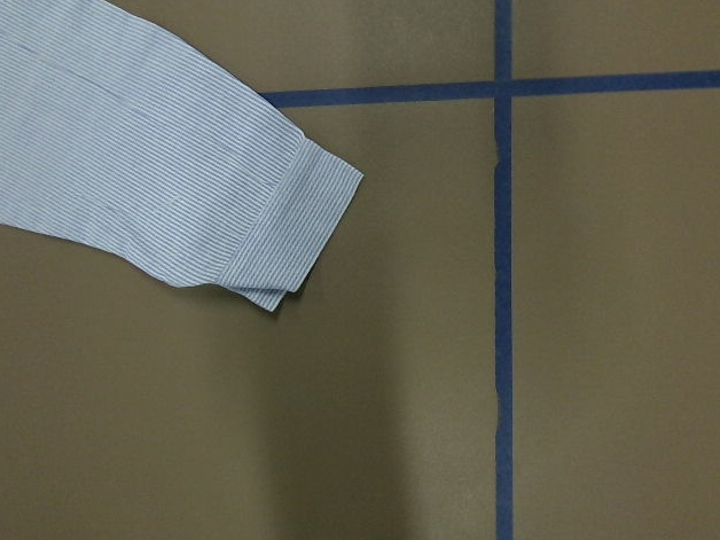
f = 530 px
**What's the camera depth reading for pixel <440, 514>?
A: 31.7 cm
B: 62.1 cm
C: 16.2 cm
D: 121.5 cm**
A

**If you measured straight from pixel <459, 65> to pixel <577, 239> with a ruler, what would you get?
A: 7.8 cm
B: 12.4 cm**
B

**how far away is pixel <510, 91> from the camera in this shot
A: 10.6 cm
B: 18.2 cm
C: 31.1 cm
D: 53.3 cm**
C

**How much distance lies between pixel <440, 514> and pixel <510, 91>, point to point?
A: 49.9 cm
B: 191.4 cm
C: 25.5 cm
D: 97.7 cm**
C

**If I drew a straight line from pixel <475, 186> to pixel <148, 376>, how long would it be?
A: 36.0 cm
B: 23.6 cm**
B

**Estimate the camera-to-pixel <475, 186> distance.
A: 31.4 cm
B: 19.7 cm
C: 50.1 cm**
A

